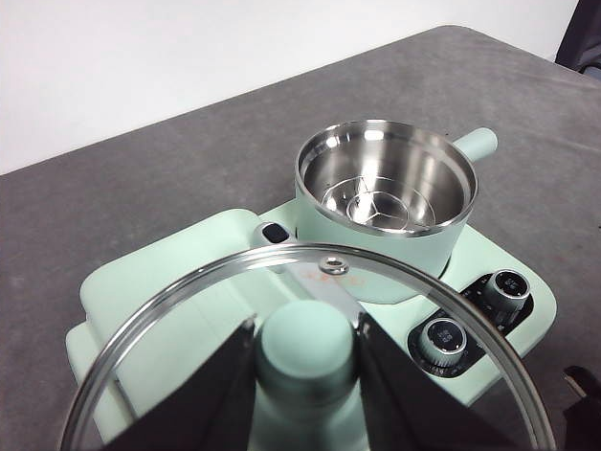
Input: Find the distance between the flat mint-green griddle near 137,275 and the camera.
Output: 359 mm
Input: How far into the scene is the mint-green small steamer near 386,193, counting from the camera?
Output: 436 mm
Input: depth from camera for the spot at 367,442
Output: 120 mm
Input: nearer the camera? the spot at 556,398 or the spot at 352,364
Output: The spot at 352,364
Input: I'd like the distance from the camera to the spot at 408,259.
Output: 346 mm
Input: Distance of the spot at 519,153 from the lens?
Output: 636 mm
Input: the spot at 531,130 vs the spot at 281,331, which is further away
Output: The spot at 531,130
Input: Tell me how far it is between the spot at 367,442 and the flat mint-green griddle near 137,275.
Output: 284 mm
